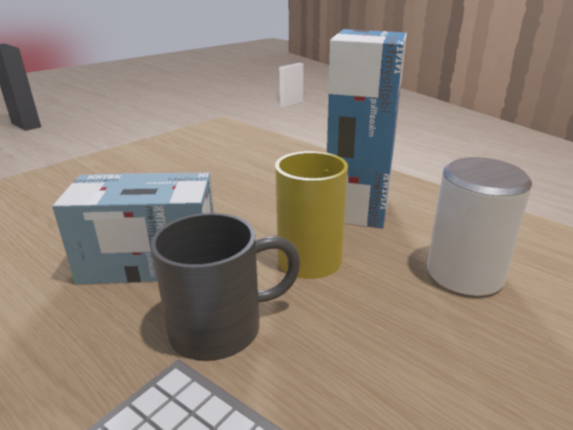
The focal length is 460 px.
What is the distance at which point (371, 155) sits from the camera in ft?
1.556

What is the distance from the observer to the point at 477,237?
37.3 cm

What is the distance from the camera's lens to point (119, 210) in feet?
1.304

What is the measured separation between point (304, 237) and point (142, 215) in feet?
0.461

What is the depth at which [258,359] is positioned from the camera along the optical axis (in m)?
0.349

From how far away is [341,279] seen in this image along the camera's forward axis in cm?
43.3

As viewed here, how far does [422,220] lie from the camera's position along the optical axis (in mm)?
528

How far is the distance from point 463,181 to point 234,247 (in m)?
0.196

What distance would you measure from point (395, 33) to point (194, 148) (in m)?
0.378

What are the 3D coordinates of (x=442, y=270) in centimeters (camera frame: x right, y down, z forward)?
(14.3, 5.1, 40.8)

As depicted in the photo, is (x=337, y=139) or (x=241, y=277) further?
(x=337, y=139)

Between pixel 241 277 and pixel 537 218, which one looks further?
pixel 537 218

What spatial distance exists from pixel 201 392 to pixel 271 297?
99 millimetres

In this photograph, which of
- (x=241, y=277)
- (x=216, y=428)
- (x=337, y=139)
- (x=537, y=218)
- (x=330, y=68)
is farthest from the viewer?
(x=537, y=218)

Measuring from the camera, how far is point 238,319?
341 millimetres

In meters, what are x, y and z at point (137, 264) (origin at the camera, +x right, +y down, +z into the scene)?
(-0.134, 0.044, 0.425)

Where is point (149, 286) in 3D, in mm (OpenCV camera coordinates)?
(-125, 65, 430)

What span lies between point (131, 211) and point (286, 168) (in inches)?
5.59

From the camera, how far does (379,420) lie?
30.0cm

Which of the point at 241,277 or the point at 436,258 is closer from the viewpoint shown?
the point at 241,277

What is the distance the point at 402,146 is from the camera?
277.4cm

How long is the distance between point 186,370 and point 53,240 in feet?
0.861

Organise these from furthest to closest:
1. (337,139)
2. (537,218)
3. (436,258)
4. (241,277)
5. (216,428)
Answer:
(537,218)
(337,139)
(436,258)
(241,277)
(216,428)
